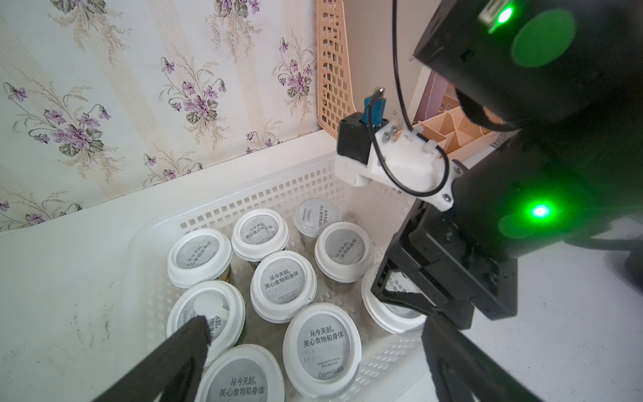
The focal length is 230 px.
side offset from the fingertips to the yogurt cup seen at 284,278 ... left 36mm
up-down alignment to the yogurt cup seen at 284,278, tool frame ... down 96mm
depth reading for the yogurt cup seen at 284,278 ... 246mm
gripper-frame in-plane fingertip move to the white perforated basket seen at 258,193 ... left 85mm, then down 51mm
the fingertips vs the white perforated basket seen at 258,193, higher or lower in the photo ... lower
